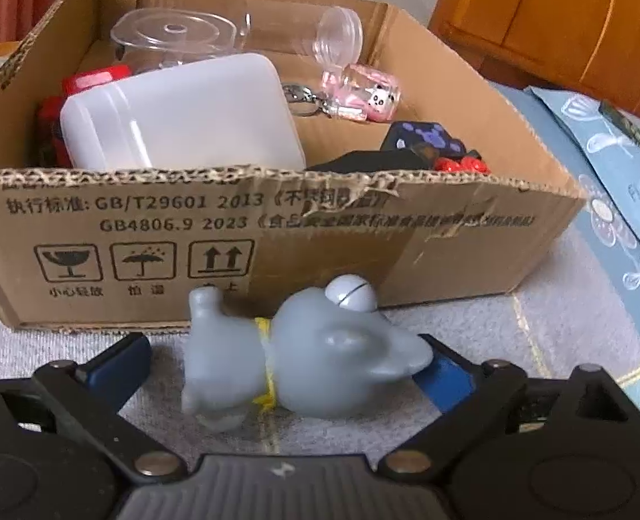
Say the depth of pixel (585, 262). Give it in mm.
276 millimeters
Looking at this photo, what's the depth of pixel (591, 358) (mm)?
217 millimeters
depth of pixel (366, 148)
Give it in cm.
24.4 centimeters
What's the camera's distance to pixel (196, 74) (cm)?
14.3 centimeters
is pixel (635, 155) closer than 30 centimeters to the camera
No
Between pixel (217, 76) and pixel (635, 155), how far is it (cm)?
76.4 centimeters
